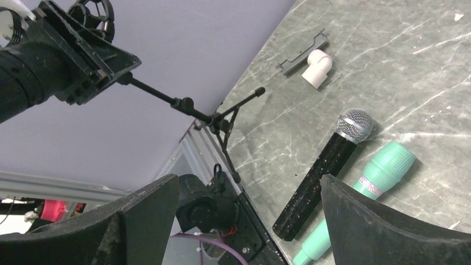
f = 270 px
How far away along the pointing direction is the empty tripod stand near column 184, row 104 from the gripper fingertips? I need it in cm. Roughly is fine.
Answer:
26 cm along the approach axis.
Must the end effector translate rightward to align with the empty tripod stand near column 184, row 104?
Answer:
No.
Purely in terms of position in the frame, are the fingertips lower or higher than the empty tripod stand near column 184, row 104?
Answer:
In the frame, the fingertips appear lower than the empty tripod stand near column 184, row 104.
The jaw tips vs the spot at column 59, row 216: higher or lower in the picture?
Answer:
In the picture, the jaw tips appear higher than the spot at column 59, row 216.
